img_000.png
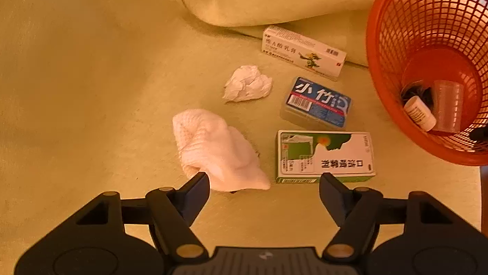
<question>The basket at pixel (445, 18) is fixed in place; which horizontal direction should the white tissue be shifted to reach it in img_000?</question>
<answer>right</answer>
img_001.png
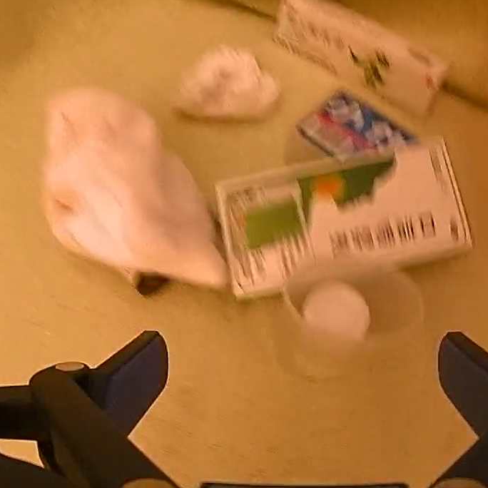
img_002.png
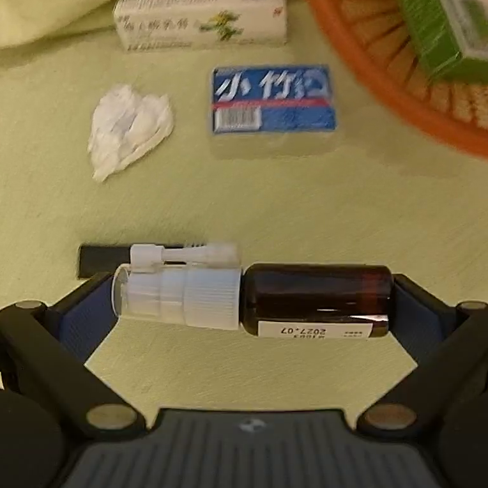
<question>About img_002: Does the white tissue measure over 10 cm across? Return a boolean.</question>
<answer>false</answer>
